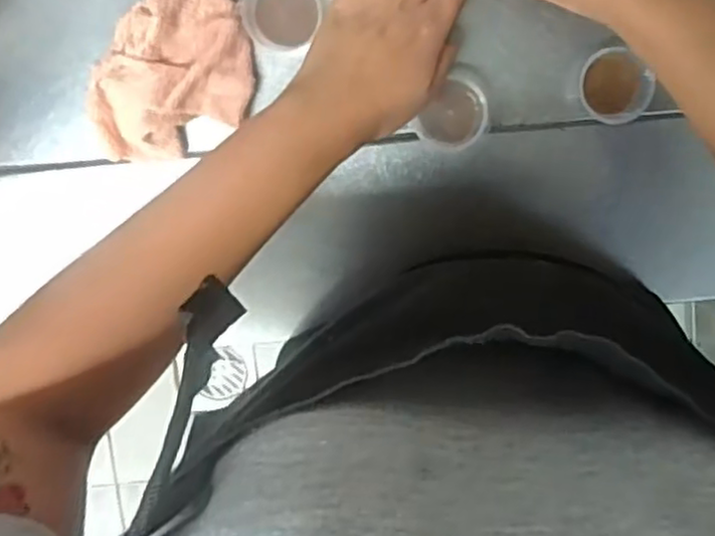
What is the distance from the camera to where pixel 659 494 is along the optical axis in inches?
8.25

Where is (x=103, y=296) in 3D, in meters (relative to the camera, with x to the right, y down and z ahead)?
(-0.123, 0.011, 0.369)

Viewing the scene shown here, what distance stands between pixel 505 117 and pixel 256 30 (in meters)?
0.182

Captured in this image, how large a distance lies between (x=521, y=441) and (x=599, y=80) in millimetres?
304

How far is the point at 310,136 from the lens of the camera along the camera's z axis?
15.02 inches

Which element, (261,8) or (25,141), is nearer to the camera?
(261,8)

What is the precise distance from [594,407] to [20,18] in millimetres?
461

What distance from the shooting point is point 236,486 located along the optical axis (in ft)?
0.740

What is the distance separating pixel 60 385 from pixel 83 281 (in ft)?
0.171

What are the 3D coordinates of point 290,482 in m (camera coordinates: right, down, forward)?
(-0.018, 0.062, 0.220)

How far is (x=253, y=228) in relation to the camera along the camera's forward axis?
38.7 centimetres

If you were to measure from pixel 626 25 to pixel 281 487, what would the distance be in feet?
0.924

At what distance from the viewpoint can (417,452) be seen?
23.2 centimetres

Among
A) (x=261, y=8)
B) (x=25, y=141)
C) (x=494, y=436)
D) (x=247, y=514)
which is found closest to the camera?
(x=247, y=514)

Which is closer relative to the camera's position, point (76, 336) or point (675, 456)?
point (675, 456)

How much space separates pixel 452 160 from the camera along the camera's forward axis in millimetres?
487

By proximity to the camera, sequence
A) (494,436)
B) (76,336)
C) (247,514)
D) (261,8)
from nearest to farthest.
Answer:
(247,514) → (494,436) → (76,336) → (261,8)

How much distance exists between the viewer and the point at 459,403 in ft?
0.838

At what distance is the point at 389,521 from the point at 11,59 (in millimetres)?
442

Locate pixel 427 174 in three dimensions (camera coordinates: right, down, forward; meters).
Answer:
(0.053, -0.069, 0.492)

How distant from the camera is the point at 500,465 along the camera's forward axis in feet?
0.755

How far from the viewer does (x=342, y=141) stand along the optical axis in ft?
1.275

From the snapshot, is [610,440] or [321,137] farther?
[321,137]
